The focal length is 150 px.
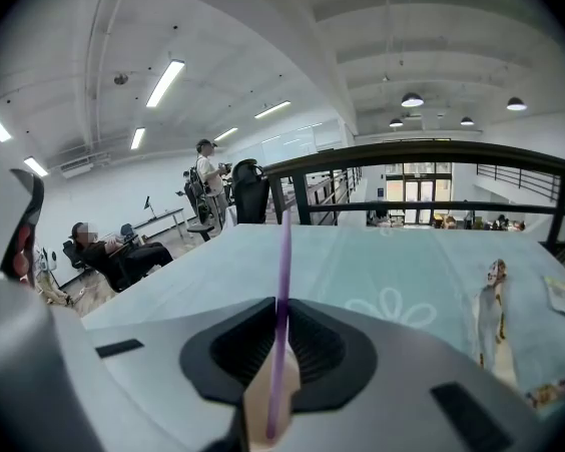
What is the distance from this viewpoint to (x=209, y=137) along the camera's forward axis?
508.1cm

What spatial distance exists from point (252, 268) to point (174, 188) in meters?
5.741

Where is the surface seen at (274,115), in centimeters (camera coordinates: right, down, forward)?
(-26.1, -352.8, 421.1)

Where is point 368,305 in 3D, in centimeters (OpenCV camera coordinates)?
(13.4, 12.5, 20.1)

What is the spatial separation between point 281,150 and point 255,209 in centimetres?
427.1

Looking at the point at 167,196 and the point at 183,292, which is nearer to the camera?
the point at 183,292

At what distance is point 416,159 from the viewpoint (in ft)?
1.295

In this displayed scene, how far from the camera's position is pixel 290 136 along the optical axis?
14.458ft

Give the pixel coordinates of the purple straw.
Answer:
[280, 303]

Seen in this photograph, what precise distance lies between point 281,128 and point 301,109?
33.54 inches

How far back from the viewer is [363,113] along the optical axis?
4.404m

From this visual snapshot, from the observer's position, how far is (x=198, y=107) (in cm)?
326.5

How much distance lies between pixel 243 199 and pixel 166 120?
187.57 inches

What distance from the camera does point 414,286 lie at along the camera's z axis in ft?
0.655

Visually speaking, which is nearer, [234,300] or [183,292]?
[234,300]

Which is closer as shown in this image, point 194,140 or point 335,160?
point 335,160

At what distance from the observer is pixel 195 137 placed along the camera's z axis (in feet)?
15.328

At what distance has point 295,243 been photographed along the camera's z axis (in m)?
0.449

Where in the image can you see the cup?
[271, 404]
